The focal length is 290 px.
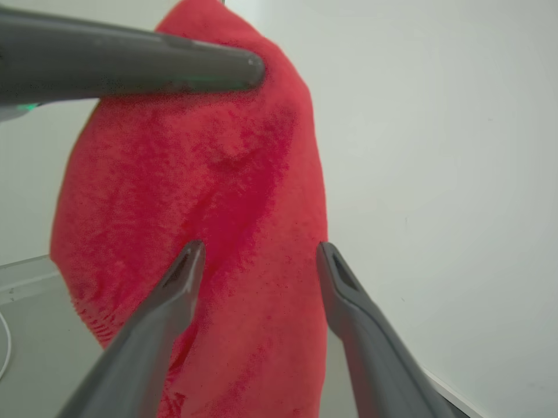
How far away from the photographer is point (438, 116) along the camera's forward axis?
0.471 m

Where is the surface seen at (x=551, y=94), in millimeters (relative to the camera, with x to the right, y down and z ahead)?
(370, -157, 392)

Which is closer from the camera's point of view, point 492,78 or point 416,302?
point 492,78

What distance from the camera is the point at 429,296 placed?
0.528 m

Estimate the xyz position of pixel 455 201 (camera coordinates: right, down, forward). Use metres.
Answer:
(0.292, -0.013, 0.480)

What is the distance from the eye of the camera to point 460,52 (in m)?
0.444

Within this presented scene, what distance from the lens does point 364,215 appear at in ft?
1.848

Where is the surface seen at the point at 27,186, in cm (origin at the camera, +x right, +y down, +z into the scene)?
(-49.1, -4.6, 51.9)

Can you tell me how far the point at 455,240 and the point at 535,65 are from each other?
0.272m

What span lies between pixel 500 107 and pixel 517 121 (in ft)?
0.103

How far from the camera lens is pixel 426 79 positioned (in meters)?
0.473

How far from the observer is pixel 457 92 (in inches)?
17.87

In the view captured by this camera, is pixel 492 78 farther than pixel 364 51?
No

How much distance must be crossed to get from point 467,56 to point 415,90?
81 millimetres

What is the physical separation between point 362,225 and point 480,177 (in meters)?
0.206

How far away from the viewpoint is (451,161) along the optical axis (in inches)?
18.61

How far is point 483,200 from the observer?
456 mm

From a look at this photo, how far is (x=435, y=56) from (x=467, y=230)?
0.927 feet

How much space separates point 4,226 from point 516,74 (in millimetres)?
914

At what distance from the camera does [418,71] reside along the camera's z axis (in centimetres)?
47.5

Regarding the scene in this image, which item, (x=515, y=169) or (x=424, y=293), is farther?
(x=424, y=293)
